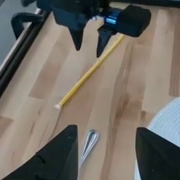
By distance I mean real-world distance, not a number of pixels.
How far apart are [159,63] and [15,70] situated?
0.305 metres

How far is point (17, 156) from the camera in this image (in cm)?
38.9

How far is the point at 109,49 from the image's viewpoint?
1.720 feet

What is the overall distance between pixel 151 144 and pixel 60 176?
1.47 inches

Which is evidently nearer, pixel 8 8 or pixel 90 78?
pixel 90 78

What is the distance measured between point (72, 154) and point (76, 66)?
0.429 meters

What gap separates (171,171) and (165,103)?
14.97 inches

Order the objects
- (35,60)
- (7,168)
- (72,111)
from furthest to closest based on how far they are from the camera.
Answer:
(35,60), (72,111), (7,168)

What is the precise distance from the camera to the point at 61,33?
1.874ft

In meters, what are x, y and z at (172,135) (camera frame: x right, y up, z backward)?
(0.138, -0.075, -0.391)

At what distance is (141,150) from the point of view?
0.312 feet

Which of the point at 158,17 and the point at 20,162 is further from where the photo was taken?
the point at 158,17

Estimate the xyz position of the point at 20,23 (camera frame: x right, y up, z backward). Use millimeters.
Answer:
(-169, 162, -577)

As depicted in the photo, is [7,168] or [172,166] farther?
[7,168]

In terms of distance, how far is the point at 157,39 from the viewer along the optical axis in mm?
535

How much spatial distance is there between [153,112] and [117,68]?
12.1cm

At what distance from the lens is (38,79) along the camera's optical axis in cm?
48.8

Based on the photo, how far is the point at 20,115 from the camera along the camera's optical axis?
0.438 metres

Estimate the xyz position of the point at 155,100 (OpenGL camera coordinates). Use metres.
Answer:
(0.121, -0.020, -0.438)

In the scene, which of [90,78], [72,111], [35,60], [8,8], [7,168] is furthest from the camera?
[8,8]

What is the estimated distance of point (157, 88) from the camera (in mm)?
455

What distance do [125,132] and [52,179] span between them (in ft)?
1.161

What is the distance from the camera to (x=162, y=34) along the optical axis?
21.39 inches
